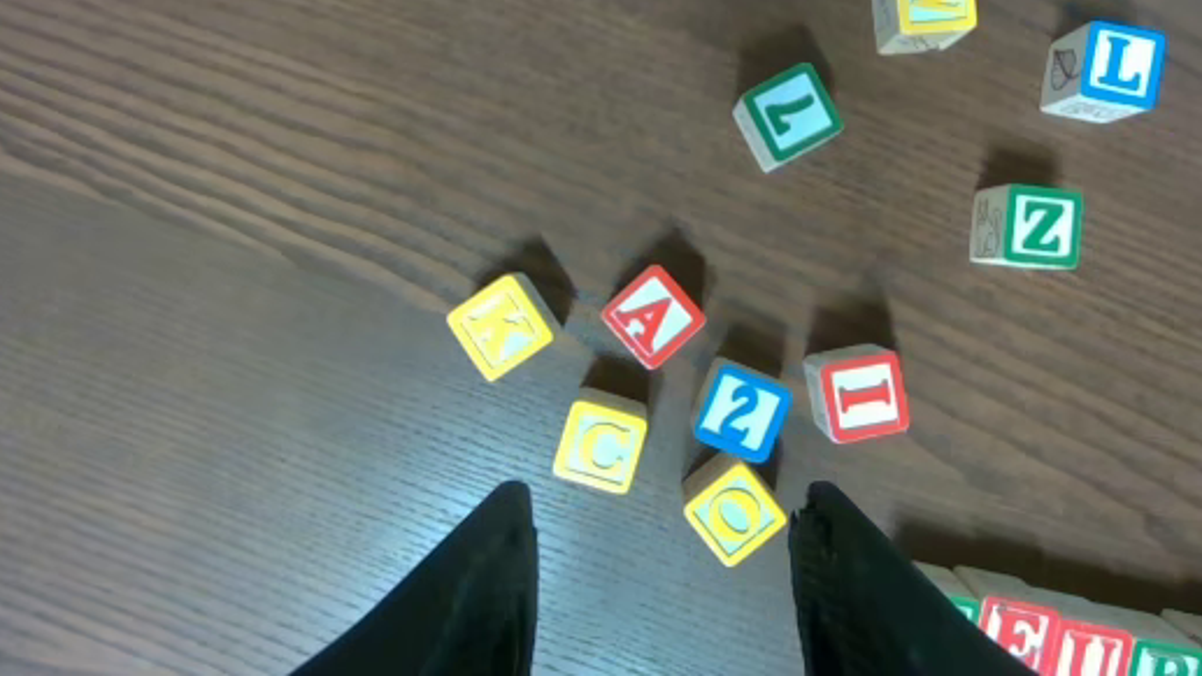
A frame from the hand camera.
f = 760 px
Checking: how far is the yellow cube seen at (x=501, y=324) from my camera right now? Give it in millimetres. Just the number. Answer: 283
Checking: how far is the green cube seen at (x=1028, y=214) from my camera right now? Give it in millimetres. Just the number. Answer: 287
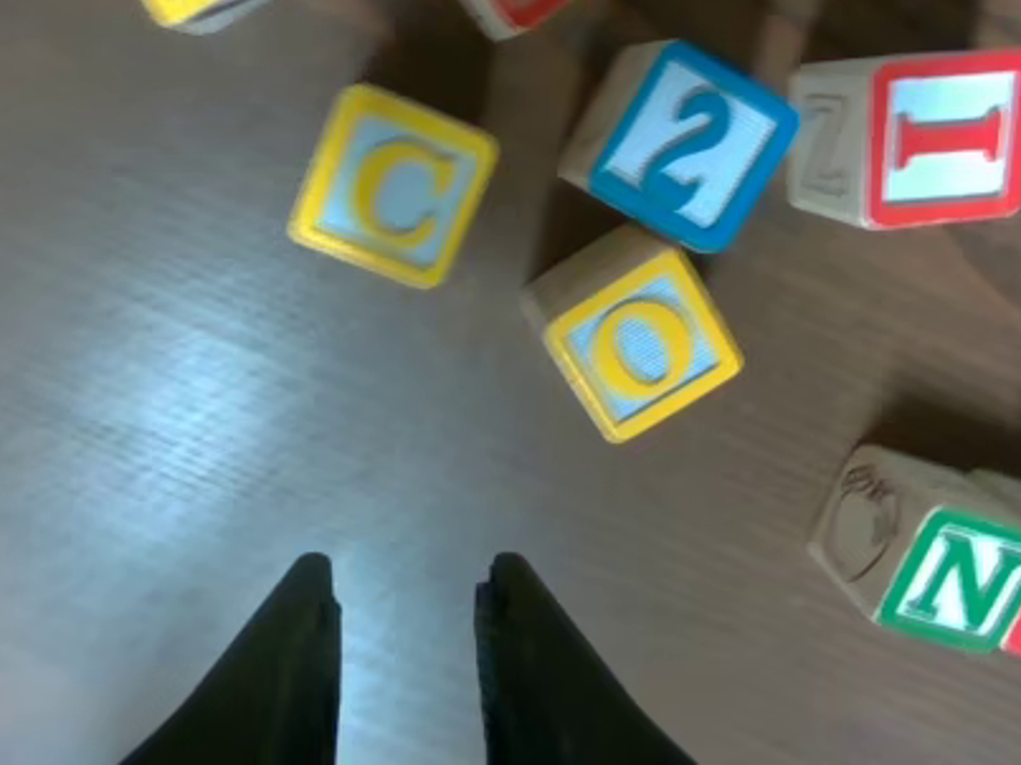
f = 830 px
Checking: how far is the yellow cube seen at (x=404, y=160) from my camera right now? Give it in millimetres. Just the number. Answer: 148
